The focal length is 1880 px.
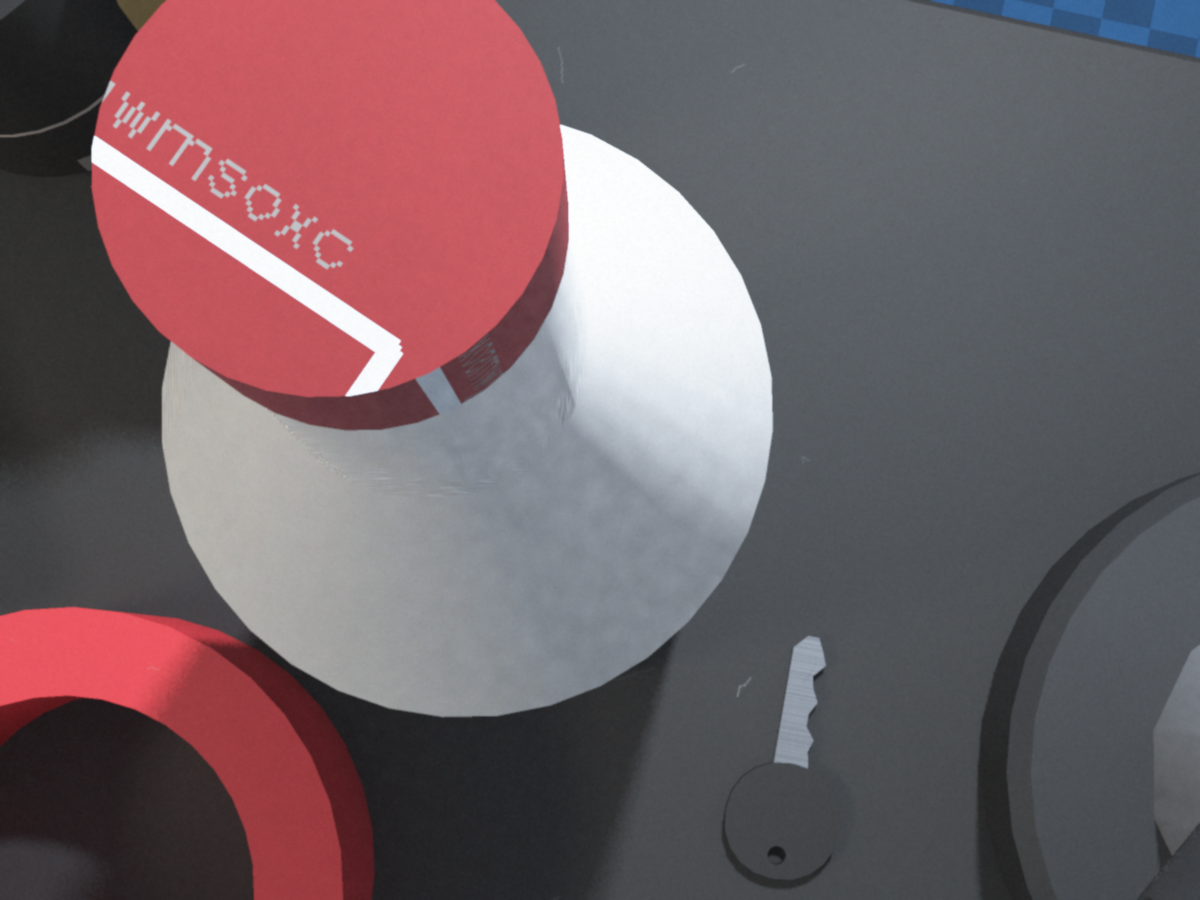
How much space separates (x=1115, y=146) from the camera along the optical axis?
1.402 ft

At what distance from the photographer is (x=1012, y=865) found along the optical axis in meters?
0.389

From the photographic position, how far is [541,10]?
432mm

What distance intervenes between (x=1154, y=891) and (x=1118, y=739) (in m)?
0.129

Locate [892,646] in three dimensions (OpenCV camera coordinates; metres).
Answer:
(0.064, 0.043, 0.415)

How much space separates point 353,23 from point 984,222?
323mm

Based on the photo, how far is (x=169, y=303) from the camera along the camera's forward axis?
118mm

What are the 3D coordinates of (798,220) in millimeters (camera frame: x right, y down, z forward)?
(45, -52, 426)

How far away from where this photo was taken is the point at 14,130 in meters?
0.386

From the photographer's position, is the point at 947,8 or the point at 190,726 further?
the point at 947,8

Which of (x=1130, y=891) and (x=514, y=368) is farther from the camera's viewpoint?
(x=1130, y=891)

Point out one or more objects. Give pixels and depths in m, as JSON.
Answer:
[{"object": "bottle", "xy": [409, 324], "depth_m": 0.118}]

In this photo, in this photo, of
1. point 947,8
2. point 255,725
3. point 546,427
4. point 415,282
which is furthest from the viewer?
point 947,8

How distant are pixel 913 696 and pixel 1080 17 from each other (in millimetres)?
921

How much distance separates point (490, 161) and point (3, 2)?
0.244 meters

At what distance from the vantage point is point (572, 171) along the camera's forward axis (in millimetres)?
211

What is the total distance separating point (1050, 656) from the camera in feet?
1.247

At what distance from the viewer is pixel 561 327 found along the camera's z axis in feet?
0.497
